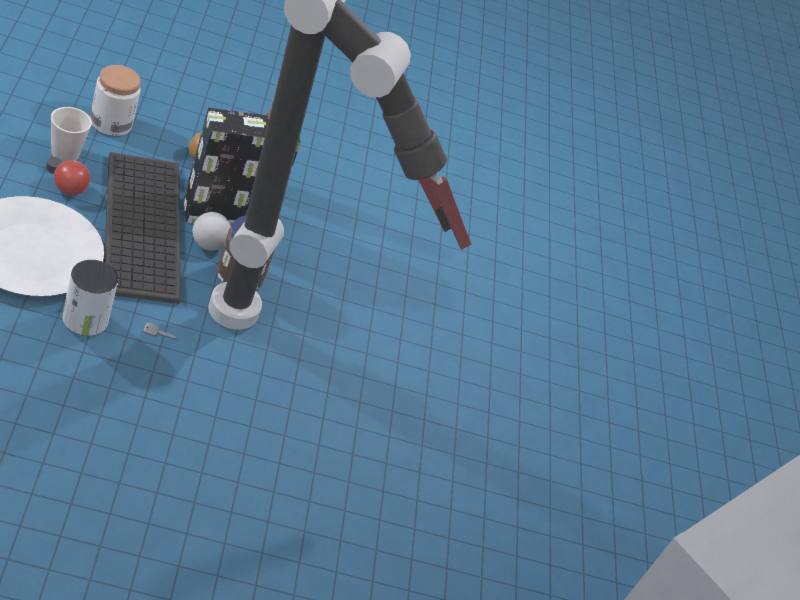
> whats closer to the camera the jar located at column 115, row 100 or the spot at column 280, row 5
The jar located at column 115, row 100.
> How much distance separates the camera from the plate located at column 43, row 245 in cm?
Roughly 224cm.
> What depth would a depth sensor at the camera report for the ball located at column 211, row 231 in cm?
Roughly 231cm.
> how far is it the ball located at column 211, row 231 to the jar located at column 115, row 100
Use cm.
Roughly 34cm.
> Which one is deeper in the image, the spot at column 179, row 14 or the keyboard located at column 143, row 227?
The spot at column 179, row 14.
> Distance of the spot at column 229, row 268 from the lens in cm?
Roughly 228cm.
